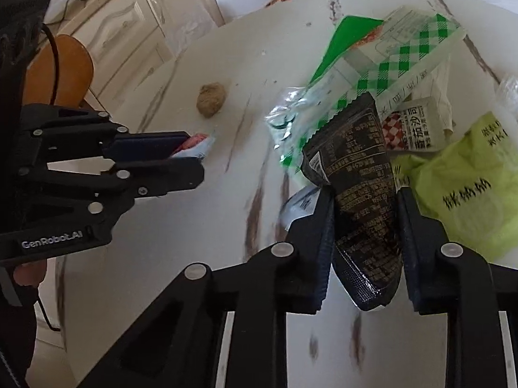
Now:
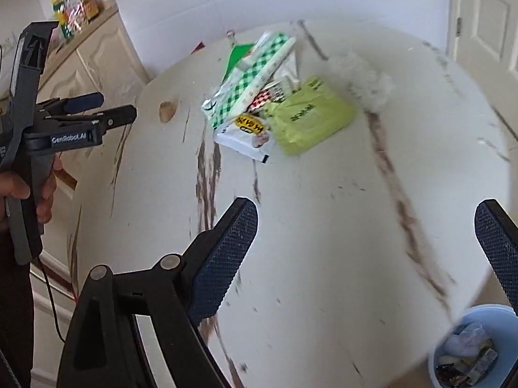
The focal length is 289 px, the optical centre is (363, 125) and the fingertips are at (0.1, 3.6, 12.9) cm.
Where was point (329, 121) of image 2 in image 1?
[512, 222]
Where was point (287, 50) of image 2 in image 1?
[444, 51]
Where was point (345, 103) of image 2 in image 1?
out of view
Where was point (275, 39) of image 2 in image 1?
[427, 25]
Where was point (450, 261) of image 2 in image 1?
out of view
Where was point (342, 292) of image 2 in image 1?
out of view
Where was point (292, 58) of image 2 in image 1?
[446, 67]
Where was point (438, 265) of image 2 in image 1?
out of view
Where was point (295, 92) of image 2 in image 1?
[450, 137]
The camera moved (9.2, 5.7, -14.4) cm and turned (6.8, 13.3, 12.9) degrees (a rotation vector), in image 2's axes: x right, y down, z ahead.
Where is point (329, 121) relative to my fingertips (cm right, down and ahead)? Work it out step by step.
In image 1: (512, 222)
Lens distortion: too large to triangulate
Estimated depth ≈ 28.4 cm
Right of the camera = (x − centre x) × depth ÷ focal length = (329 − 363) × 28.4 ÷ 289 = -3.3 cm
Down from the camera = (y − centre y) × depth ÷ focal length = (121 − 125) × 28.4 ÷ 289 = -0.4 cm
Offset = (right, down, depth) − fingertips = (-3.3, -0.4, 28.4) − (0.1, 3.6, 12.9) = (-3.4, -4.0, 15.5) cm
Would closing now pinch that exact spot? no
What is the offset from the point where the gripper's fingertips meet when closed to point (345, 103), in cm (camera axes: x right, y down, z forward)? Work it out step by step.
In image 1: out of view, so can't triangulate
Estimated depth ≈ 29.9 cm
Right of the camera = (x − centre x) × depth ÷ focal length = (345 − 363) × 29.9 ÷ 289 = -1.9 cm
Down from the camera = (y − centre y) × depth ÷ focal length = (103 − 125) × 29.9 ÷ 289 = -2.3 cm
Offset = (right, down, depth) − fingertips = (-1.9, -2.3, 29.9) − (0.1, 3.6, 12.9) = (-2.0, -5.9, 17.0) cm
Would closing now pinch that exact spot? no
